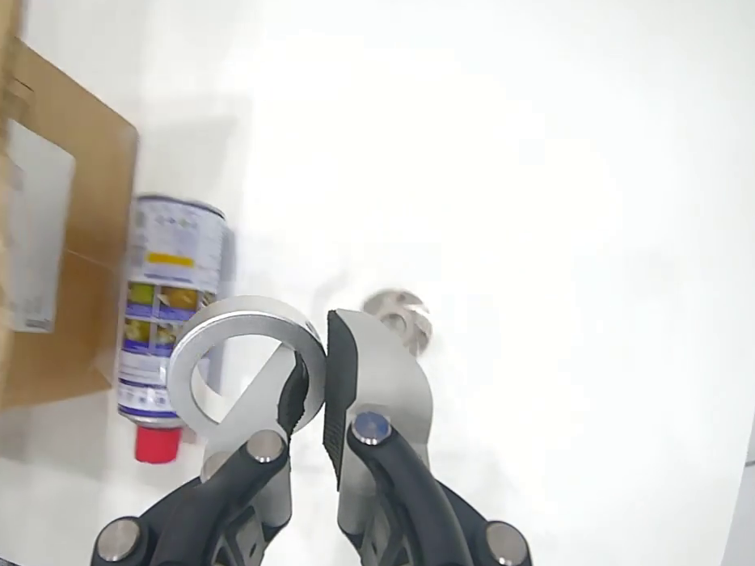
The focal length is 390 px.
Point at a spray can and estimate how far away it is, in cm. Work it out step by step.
Pixel: (174, 262)
Opposite edges: (151, 462), (182, 200)
Size in pixels = √((182 − 151)² + (462 − 200)²) = 264 px
True size ≈ 19.2 cm
Depth = focal length × true size / size in pixels = 390 × 19.2 / 264 = 28.4 cm
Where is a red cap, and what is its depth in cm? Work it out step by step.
Pixel: (156, 445)
Opposite edges: (136, 444), (179, 446)
Size in pixels = √((179 − 136)² + (446 − 444)²) = 43 px
True size ≈ 3.1 cm
Depth = focal length × true size / size in pixels = 390 × 3.1 / 43 = 28.1 cm
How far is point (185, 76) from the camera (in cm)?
33.5
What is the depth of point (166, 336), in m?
0.270
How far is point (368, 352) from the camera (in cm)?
9.9
